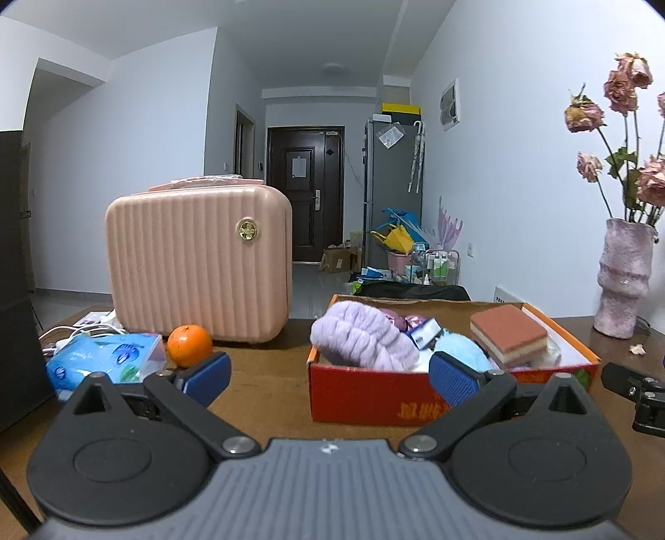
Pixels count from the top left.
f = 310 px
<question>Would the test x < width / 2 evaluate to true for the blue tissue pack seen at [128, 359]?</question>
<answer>yes</answer>
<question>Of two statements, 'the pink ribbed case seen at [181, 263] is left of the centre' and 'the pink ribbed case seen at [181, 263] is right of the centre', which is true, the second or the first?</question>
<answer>the first</answer>
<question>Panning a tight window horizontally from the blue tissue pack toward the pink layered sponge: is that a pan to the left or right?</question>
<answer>right</answer>
